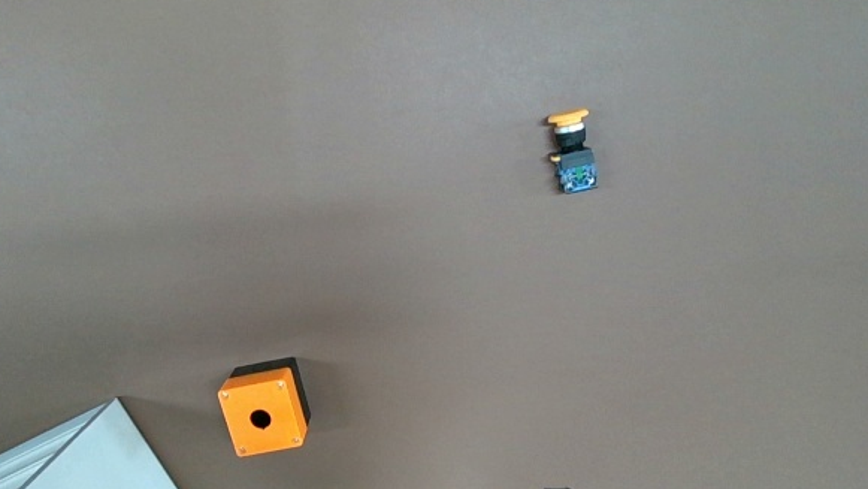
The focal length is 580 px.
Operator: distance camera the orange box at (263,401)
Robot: approximately 59.0 centimeters
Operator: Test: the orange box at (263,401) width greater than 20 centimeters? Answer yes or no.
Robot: no
